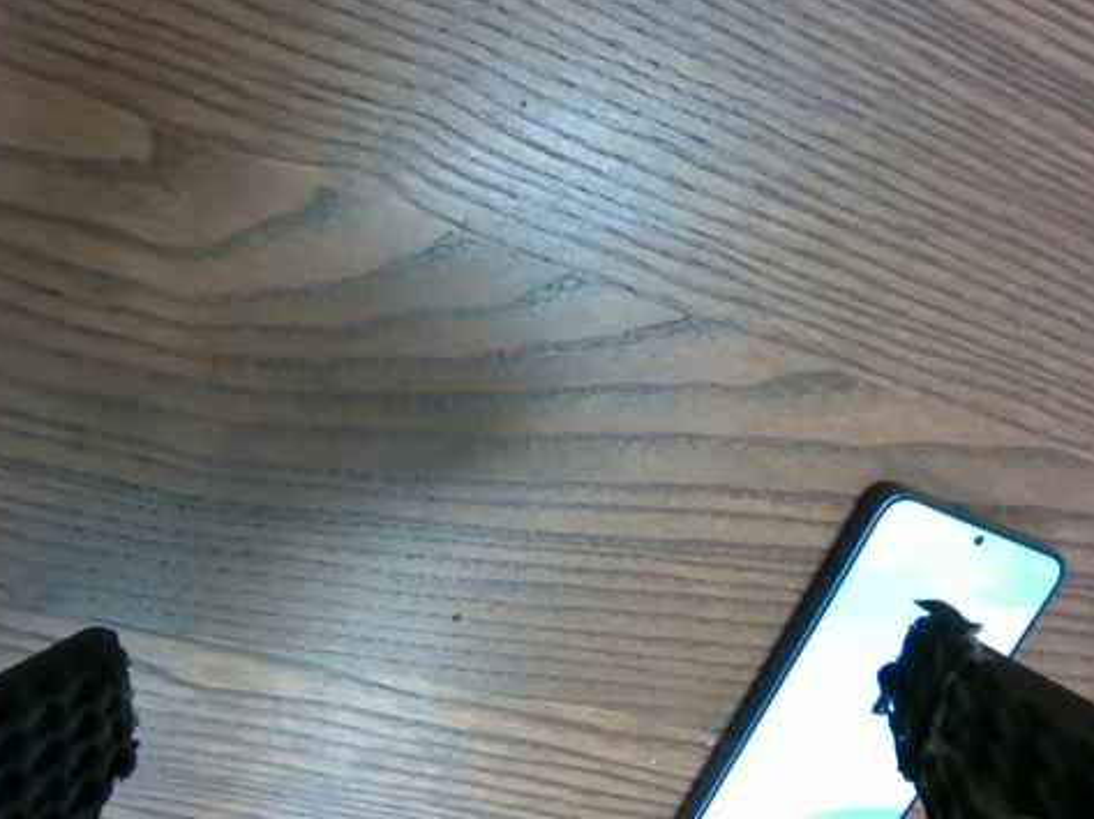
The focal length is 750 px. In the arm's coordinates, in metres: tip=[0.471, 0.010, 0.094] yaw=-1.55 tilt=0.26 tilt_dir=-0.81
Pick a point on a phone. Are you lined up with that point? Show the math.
Phone: pixel (804, 764)
Going straight down, the gripper lands at: (414, 427)
Gap right in the picture ~ 0.124 m
Gap up in the picture ~ -0.120 m
Picture right, in the arm's axes = (cos(yaw), sin(yaw)) = (cos(-1.55), sin(-1.55)) = (0.021, -1.000)
Picture up, in the arm's axes = (-sin(yaw), cos(yaw)) = (1.000, 0.021)
Move = gap right * picture right + gap up * picture up = 0.124 * (0.021, -1.000) + (-0.120) * (1.000, 0.021) = (-0.117, -0.127) m
Goal = tip + move = (0.471, 0.010) + (-0.117, -0.127) = (0.354, -0.117) m
Distance to move = sqrt((-0.117)**2 + (-0.127)**2) = 0.173 m
Lined up (within 0.02 m)? 0.173 >= 0.02, so no
